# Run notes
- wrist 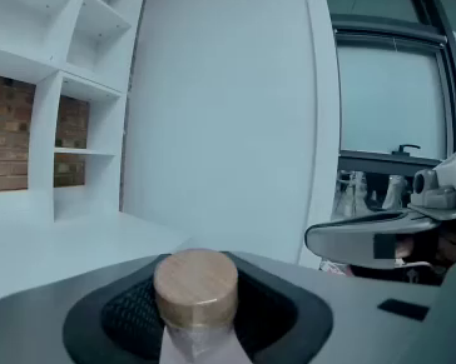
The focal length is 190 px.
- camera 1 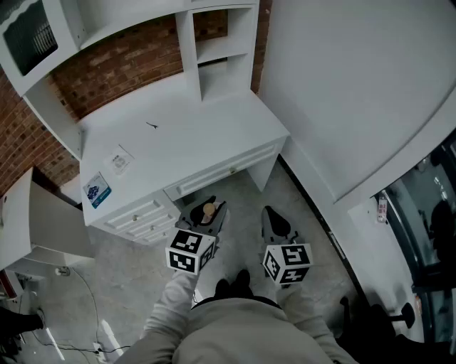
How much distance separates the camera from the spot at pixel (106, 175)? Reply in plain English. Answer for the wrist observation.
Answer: Approximately 68.1cm.
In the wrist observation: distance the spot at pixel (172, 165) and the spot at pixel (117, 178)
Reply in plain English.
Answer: It comes to 32.0cm.
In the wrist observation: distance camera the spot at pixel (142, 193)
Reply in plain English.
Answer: Around 102.0cm.
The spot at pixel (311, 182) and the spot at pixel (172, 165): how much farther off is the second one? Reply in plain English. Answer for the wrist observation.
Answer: 14.9cm farther.
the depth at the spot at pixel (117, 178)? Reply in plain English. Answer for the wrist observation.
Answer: About 69.3cm.
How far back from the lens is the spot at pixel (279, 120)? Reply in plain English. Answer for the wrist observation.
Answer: 81.2cm or so.
